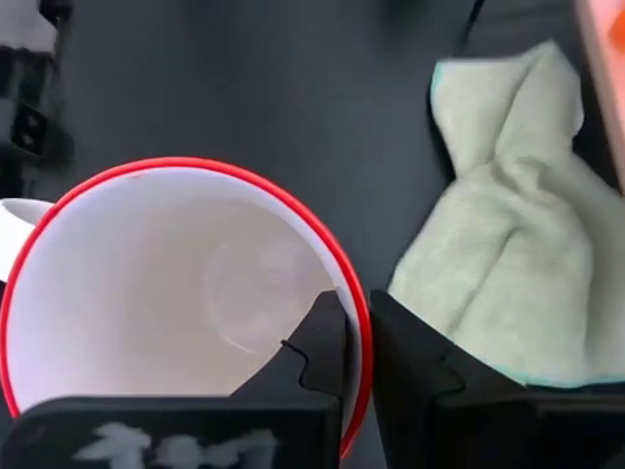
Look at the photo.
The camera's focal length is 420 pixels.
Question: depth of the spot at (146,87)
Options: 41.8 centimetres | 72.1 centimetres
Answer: 41.8 centimetres

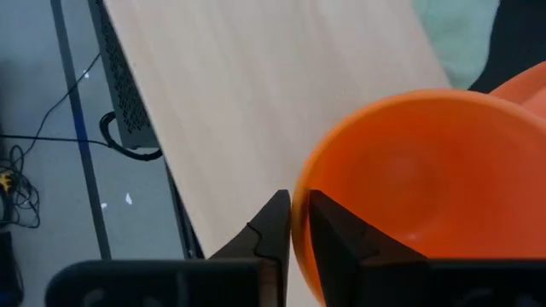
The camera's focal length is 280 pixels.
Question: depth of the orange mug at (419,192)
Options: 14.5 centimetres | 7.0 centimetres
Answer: 14.5 centimetres

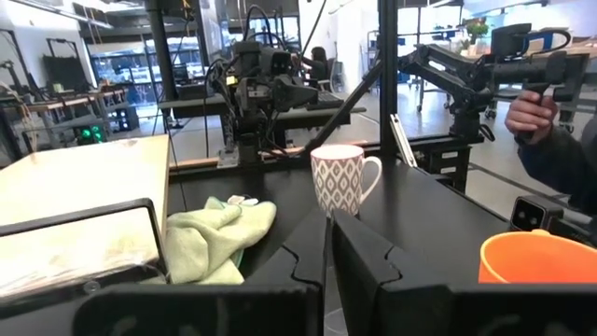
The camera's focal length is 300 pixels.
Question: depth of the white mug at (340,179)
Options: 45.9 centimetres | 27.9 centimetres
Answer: 45.9 centimetres

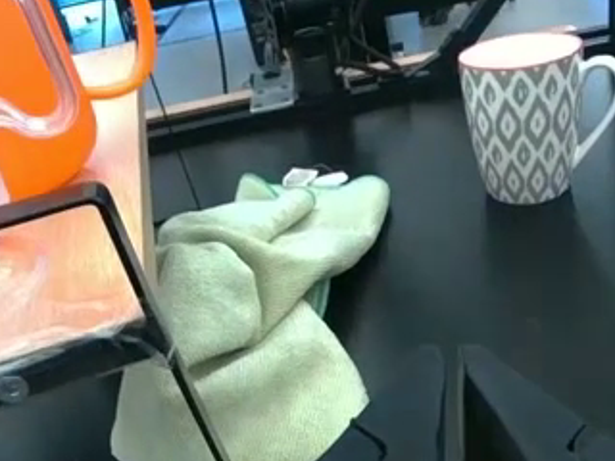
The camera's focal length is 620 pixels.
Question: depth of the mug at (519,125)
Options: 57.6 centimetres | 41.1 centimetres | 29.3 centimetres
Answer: 41.1 centimetres

